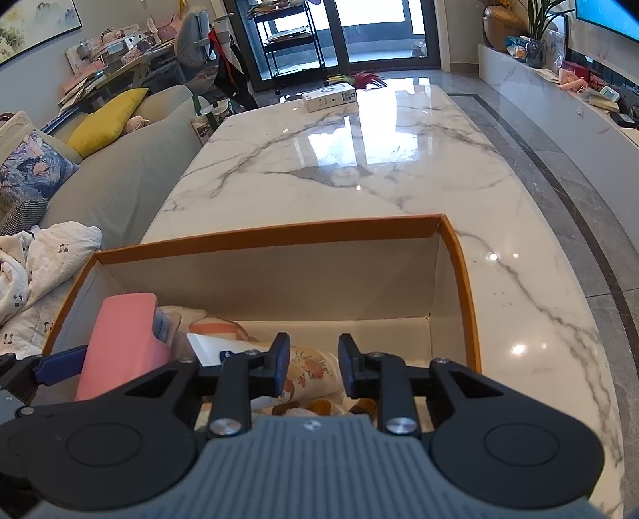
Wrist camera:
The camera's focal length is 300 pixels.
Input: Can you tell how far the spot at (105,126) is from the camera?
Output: 99.5 cm.
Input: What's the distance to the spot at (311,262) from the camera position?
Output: 20.1 cm.
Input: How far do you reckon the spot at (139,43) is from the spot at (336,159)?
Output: 195.0 cm.
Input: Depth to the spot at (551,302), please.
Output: 21.8 cm.
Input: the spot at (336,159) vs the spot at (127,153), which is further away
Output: The spot at (127,153).
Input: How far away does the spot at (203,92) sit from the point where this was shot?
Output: 141.1 cm.
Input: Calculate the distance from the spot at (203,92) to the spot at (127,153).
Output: 78.3 cm.
